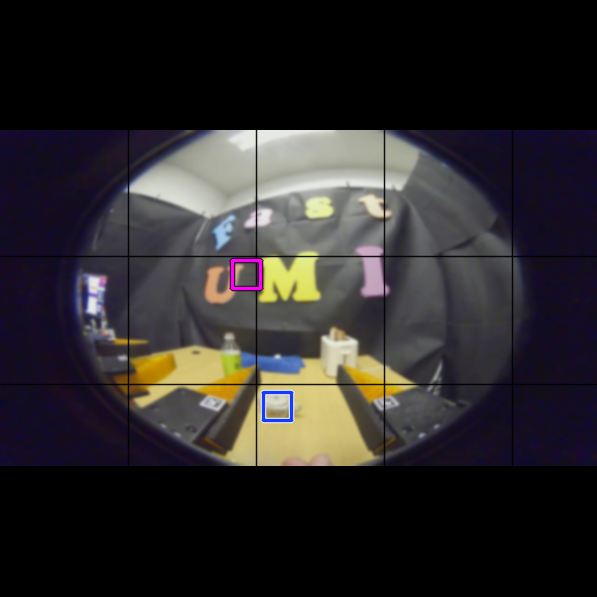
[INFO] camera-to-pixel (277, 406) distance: 0.262 m
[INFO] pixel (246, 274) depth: 0.936 m
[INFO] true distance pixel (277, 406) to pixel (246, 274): 0.890 m
